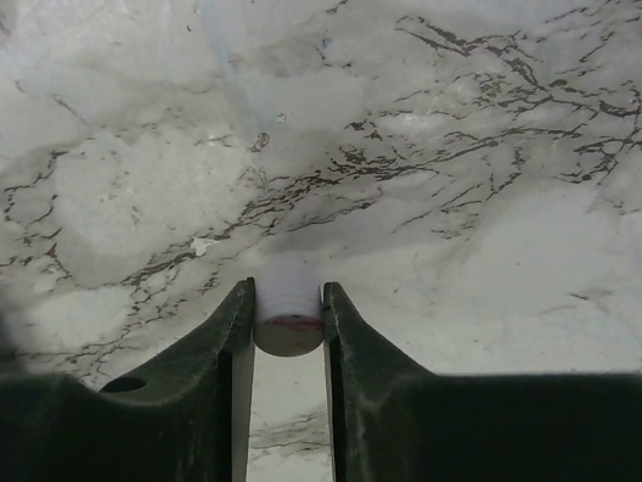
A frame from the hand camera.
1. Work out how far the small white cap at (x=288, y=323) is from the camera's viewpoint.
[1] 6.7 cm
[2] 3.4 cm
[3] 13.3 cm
[3] 13.3 cm
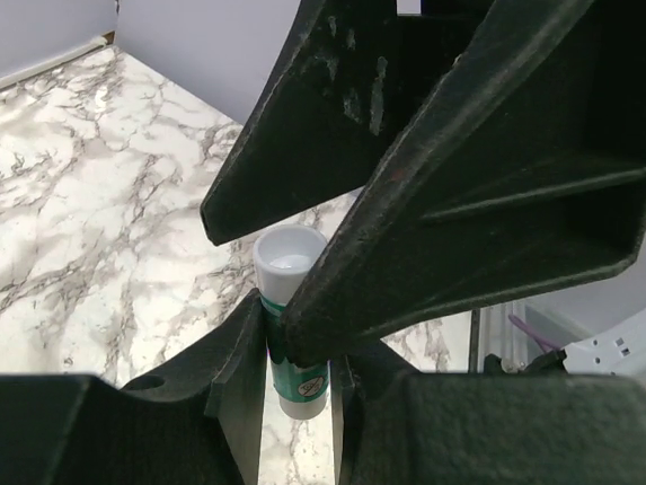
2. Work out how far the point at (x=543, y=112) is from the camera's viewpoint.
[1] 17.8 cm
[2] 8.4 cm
[2] 8.4 cm
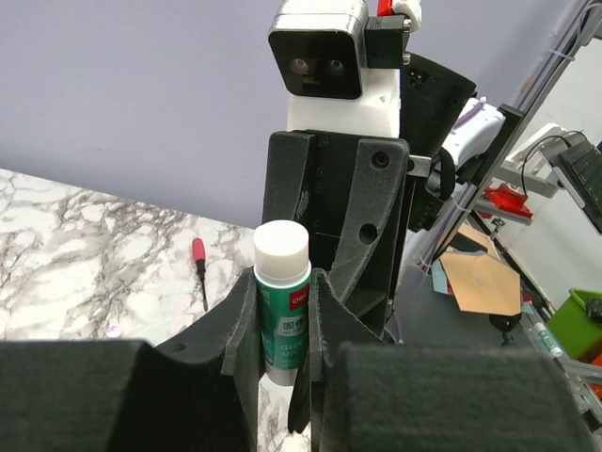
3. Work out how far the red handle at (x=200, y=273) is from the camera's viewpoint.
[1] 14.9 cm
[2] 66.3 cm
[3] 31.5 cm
[2] 66.3 cm
